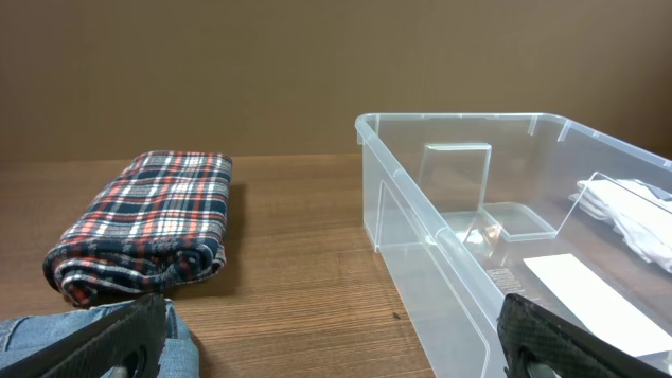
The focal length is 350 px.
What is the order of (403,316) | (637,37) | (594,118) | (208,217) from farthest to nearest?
(594,118) → (637,37) → (208,217) → (403,316)

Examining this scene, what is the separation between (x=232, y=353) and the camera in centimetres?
27.3

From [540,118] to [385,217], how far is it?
0.269 meters

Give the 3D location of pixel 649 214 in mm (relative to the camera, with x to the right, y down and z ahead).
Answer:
(301, 24, 327)

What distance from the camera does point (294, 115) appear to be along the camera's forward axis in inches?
23.16

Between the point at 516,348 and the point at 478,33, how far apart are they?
60.1 cm

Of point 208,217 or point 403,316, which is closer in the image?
point 403,316

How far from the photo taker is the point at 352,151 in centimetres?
64.0

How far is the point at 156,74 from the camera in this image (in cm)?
51.9

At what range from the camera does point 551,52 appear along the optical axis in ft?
2.002

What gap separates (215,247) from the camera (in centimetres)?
31.9

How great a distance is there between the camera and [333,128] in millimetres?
611

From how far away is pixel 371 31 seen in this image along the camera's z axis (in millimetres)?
541

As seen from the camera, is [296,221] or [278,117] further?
[278,117]

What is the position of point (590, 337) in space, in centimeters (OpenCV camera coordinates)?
(5.1, 3.0, 6.8)

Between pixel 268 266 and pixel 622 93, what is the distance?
0.767m

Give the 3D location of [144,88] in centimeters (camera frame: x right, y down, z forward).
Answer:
(-29.5, -15.5, 52.7)

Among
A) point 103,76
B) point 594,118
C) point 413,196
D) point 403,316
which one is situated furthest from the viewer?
point 594,118

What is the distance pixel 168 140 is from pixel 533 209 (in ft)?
1.881

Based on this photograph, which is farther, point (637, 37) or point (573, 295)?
point (637, 37)

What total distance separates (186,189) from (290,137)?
0.250 m

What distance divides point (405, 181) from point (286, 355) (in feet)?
0.548

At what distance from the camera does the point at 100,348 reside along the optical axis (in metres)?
0.069
